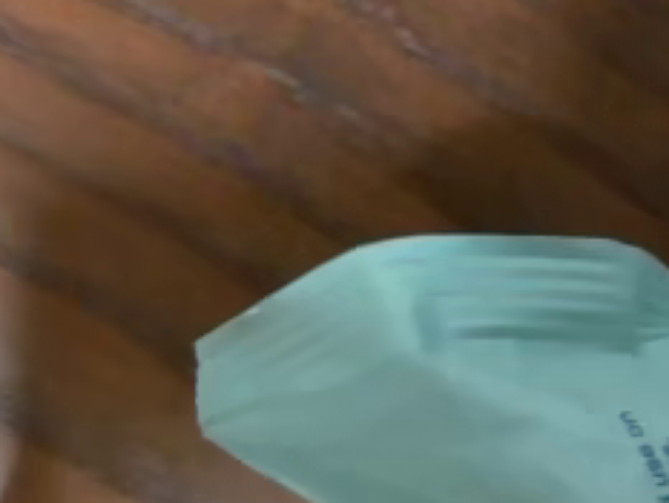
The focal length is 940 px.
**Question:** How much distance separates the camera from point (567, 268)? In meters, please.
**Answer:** That's 0.077 meters.

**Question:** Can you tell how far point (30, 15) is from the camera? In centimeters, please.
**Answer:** 10.8 centimeters, roughly.

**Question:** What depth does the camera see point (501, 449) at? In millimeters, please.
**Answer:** 70 millimeters.

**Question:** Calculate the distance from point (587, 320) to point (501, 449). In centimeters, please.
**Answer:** It comes to 1.3 centimeters.

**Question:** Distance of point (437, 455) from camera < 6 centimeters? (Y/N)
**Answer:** N

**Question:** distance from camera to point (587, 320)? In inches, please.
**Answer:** Its depth is about 2.9 inches.

